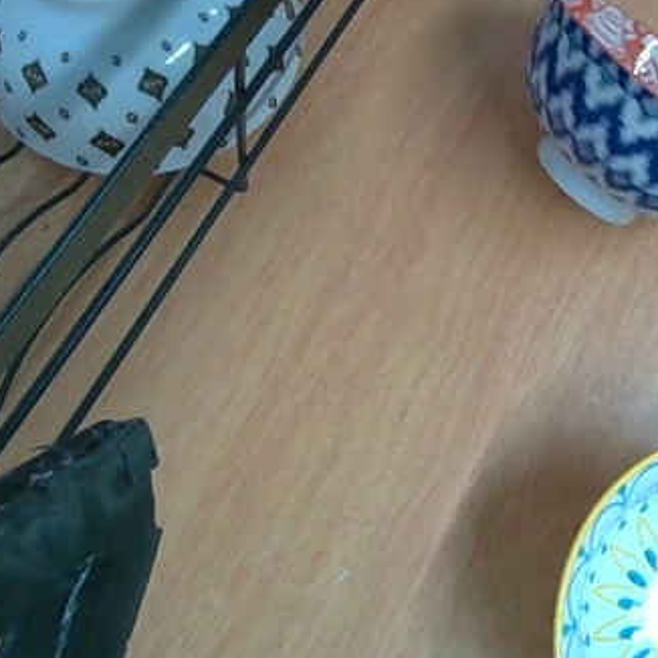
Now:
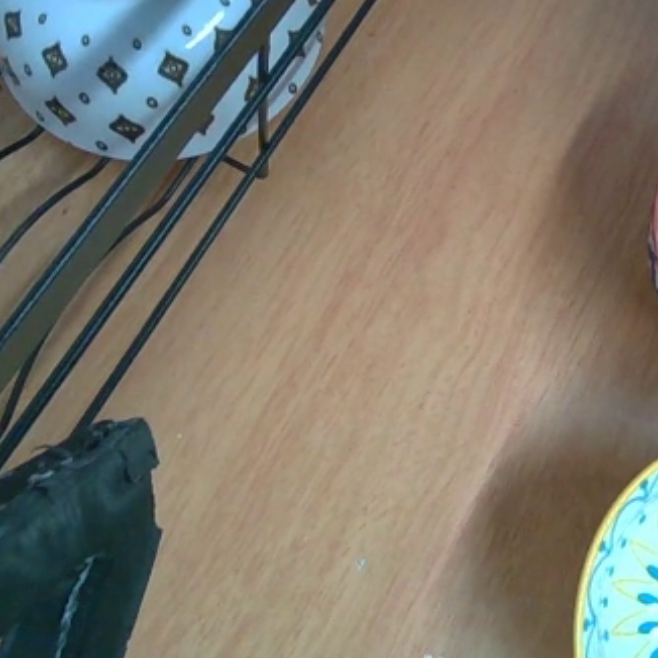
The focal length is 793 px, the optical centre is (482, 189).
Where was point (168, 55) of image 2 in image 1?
[148, 71]
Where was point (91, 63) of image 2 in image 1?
[71, 79]
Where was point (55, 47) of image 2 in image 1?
[35, 64]
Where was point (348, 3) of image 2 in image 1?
[326, 17]
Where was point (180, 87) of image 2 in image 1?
[159, 102]
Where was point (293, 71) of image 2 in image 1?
[272, 85]
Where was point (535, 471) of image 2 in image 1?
[517, 478]
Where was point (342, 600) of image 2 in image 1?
[324, 610]
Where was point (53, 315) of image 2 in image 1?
[31, 328]
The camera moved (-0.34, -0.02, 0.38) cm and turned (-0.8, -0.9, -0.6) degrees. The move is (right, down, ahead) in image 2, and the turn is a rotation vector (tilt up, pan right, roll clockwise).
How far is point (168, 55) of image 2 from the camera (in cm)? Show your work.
Same point in image 1: (148, 71)
Lens distortion: small
Without the rotation = (148, 71) rotated by (0.8, 0.9, 0.6) degrees = (163, 57)
Disparity in x = 163 − 168 = -5 px, too small to triangulate
Depth by eye ≈ 24.7 cm
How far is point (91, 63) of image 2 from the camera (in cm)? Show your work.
Same point in image 1: (71, 79)
Lens distortion: small
Without the rotation = (71, 79) rotated by (0.8, 0.9, 0.6) degrees = (87, 64)
Disparity in x = 87 − 91 = -4 px, too small to triangulate
Depth by eye ≈ 24.4 cm
